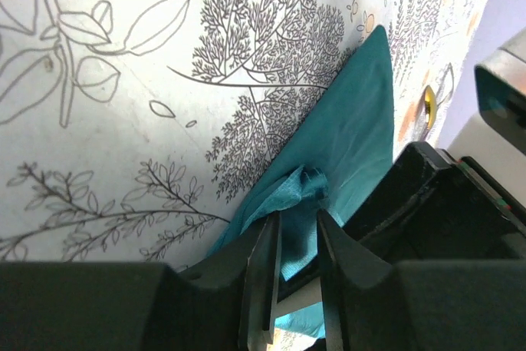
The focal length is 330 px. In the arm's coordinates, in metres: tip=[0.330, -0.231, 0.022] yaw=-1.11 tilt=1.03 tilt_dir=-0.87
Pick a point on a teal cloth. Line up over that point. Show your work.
Teal cloth: pixel (329, 167)
Where the gripper would land: (291, 209)
Gap right in the picture ~ 0.042 m
Gap up in the picture ~ -0.004 m
Picture right, in the arm's axes = (cos(yaw), sin(yaw)) = (cos(-1.11), sin(-1.11)) = (0.445, -0.896)
Picture up, in the arm's axes = (-sin(yaw), cos(yaw)) = (0.896, 0.445)
Move = gap right * picture right + gap up * picture up = 0.042 * (0.445, -0.896) + (-0.004) * (0.896, 0.445) = (0.015, -0.039) m
Goal = tip + move = (0.330, -0.231) + (0.015, -0.039) = (0.345, -0.270) m
Length of the move = sqrt(0.015**2 + (-0.039)**2) = 0.042 m
Lined up before the move (within 0.02 m)? 0.042 >= 0.02, so no
